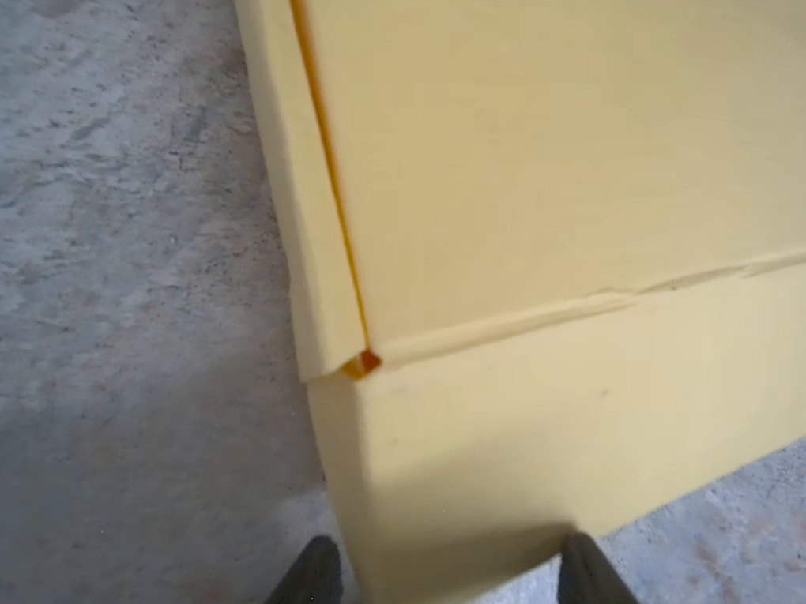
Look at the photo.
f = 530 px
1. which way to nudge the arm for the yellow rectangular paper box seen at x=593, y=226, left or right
right
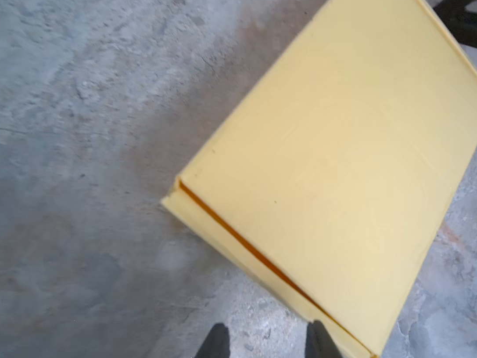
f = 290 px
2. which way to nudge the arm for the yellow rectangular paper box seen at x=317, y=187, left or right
right
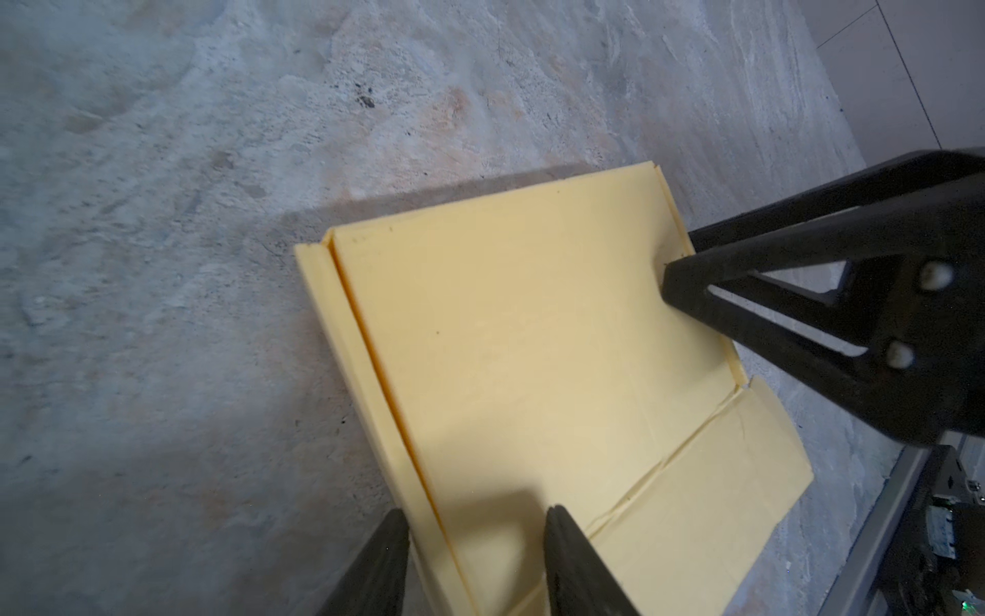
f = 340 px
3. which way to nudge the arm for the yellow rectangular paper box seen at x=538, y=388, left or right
right
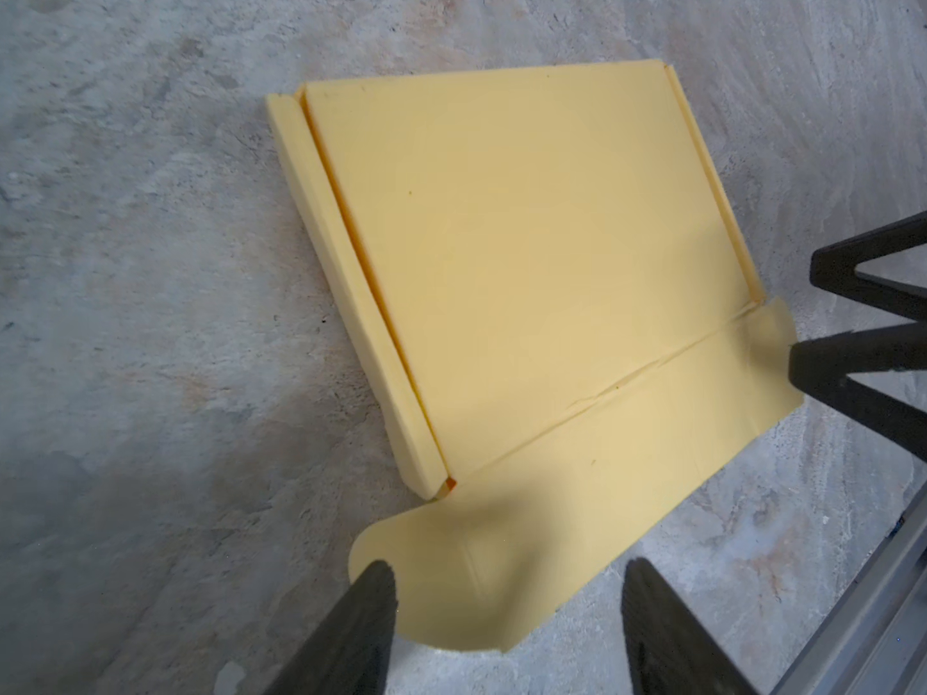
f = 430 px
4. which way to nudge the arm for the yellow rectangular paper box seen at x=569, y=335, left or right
right
